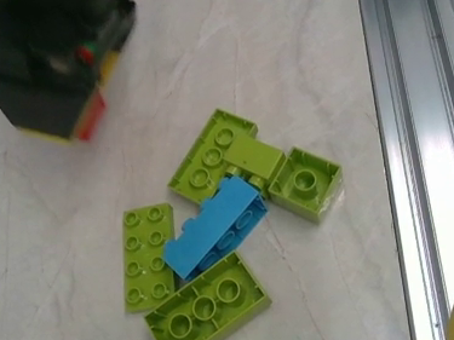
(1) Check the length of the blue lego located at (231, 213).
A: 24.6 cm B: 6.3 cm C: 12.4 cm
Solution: B
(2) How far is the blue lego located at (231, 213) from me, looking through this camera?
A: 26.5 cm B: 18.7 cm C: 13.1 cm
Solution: A
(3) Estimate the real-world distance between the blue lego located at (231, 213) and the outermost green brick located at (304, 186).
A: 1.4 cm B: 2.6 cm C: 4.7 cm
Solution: C
